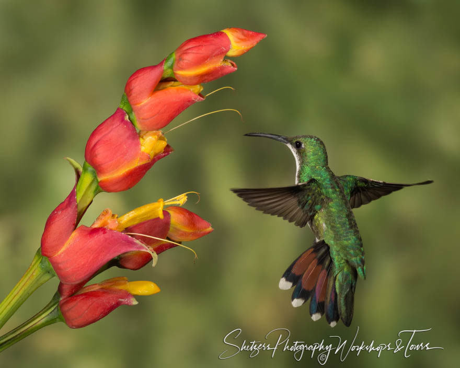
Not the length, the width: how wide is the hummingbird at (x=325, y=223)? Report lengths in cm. About 10.2 cm, judging by the image.
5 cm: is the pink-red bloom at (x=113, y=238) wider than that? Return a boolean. False
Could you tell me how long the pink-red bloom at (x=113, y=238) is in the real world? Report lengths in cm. Around 6.5 cm long.
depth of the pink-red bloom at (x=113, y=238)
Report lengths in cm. The pink-red bloom at (x=113, y=238) sits about 31.9 cm away.
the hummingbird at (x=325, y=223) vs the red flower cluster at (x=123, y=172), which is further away That's the hummingbird.
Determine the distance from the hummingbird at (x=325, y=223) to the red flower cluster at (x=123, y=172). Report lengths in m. Around 0.174 m, point to point.
